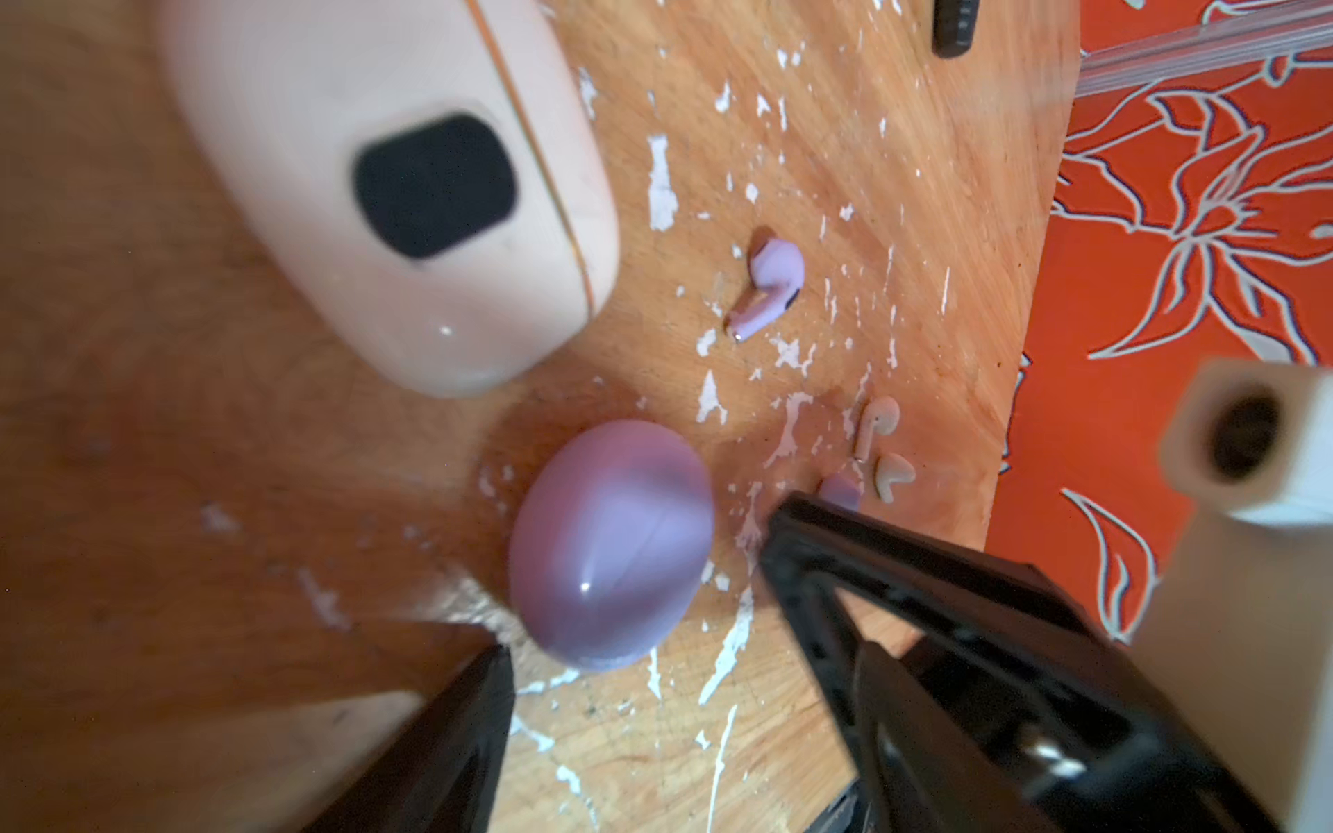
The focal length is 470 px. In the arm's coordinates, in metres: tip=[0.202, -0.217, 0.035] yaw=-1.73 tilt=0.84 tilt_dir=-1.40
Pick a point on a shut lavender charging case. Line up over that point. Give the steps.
Shut lavender charging case: pixel (613, 540)
Spot straight below the gripper: (650, 653)
Offset right in the picture ≈ -0.008 m
Offset up in the picture ≈ 0.027 m
Picture right, in the arm's axes = (cos(yaw), sin(yaw)) = (cos(-1.73), sin(-1.73)) = (-0.159, -0.987)
Picture up, in the arm's axes = (-sin(yaw), cos(yaw)) = (0.987, -0.159)
Move = offset right * picture right + offset up * picture up = -0.008 * (-0.159, -0.987) + 0.027 * (0.987, -0.159) = (0.028, 0.004) m
Goal = tip + move = (0.202, -0.217) + (0.028, 0.004) = (0.230, -0.213) m
Length of the move = sqrt(0.028^2 + 0.004^2) = 0.028 m
Already lined up (within 0.02 m)? 0.028 >= 0.02, so no
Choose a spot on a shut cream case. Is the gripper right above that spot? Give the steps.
Shut cream case: pixel (389, 195)
Spot straight below the gripper: (650, 653)
Offset right in the picture ≈ -0.040 m
Offset up in the picture ≈ 0.080 m
Picture right, in the arm's axes = (cos(yaw), sin(yaw)) = (cos(-1.73), sin(-1.73)) = (-0.159, -0.987)
Picture up, in the arm's axes = (-sin(yaw), cos(yaw)) = (0.987, -0.159)
Move = offset right * picture right + offset up * picture up = -0.040 * (-0.159, -0.987) + 0.080 * (0.987, -0.159) = (0.085, 0.027) m
Goal = tip + move = (0.202, -0.217) + (0.085, 0.027) = (0.287, -0.190) m
Length of the move = sqrt(0.085^2 + 0.027^2) = 0.089 m
Lined up (within 0.02 m)? 0.089 >= 0.02, so no
